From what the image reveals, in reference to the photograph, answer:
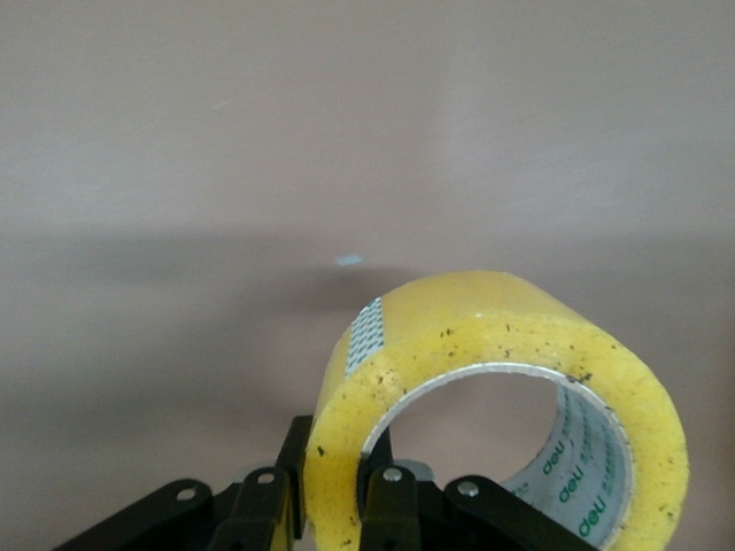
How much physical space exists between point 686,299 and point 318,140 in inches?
9.52

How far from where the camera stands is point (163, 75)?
0.845ft

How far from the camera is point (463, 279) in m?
0.150

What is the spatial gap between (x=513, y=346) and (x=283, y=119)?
0.657 ft

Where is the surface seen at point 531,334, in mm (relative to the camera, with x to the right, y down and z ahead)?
(43, 15, 118)

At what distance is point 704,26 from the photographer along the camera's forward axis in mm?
250

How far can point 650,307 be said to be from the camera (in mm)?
269

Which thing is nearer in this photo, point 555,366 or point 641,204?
point 555,366

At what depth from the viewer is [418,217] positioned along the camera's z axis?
265 millimetres

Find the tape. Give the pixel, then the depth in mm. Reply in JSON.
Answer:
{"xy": [505, 392], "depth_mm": 276}

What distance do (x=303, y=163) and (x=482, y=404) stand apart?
18.4 centimetres

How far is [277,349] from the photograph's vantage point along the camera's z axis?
0.905ft

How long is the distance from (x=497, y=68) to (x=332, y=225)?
132mm

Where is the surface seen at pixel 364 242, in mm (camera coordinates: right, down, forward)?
(-3, -21, 267)

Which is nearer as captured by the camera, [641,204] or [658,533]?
[658,533]

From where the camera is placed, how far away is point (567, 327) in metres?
0.117

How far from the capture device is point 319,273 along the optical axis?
0.884 feet
